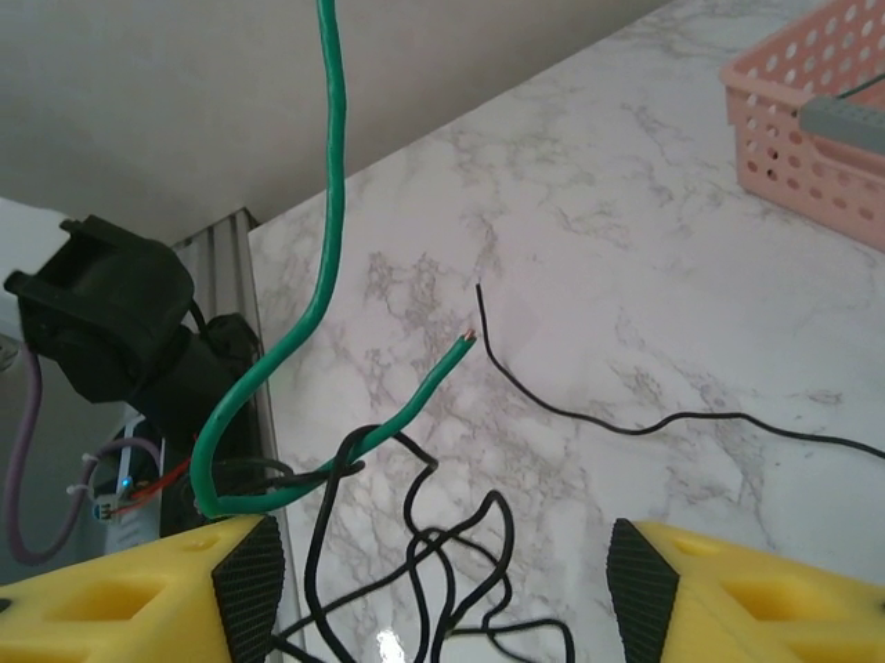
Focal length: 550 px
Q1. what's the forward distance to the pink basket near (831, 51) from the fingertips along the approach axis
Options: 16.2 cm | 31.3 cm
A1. 31.3 cm

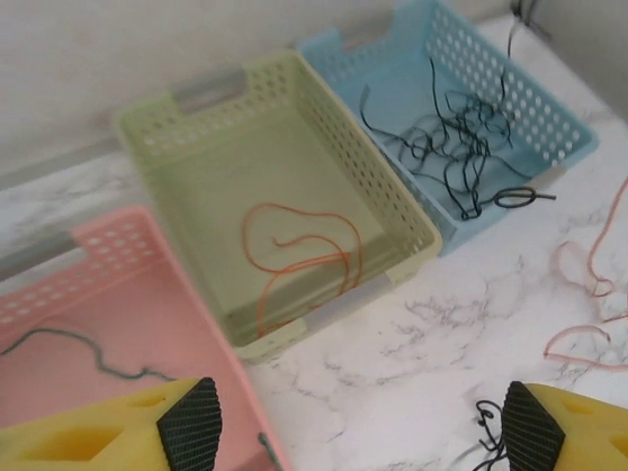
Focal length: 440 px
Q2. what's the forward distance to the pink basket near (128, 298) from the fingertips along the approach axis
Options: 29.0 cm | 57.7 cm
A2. 29.0 cm

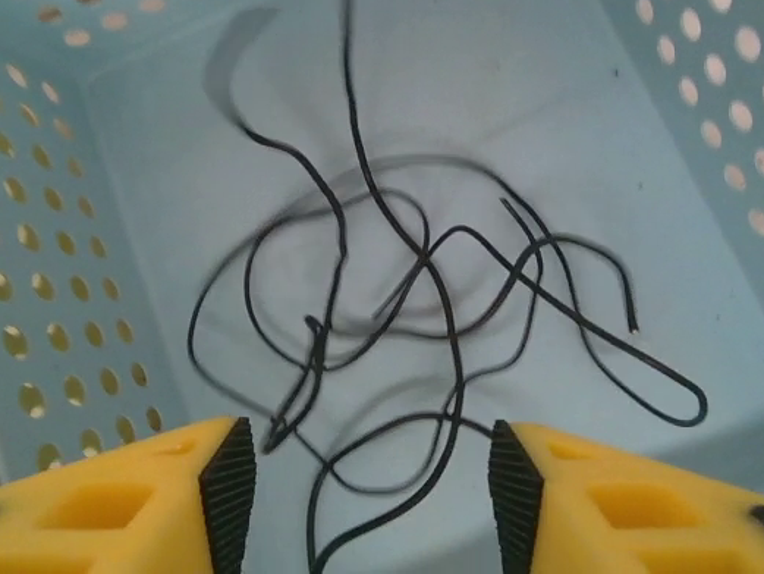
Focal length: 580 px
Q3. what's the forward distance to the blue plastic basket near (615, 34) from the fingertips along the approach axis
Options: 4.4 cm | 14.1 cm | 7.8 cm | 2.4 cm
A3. 14.1 cm

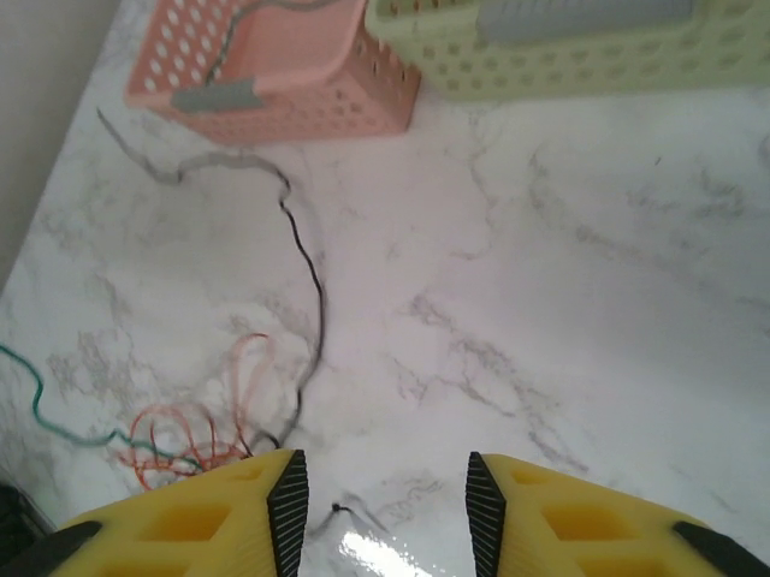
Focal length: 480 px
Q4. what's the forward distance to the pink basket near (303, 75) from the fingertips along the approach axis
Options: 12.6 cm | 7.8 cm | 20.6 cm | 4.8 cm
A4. 20.6 cm

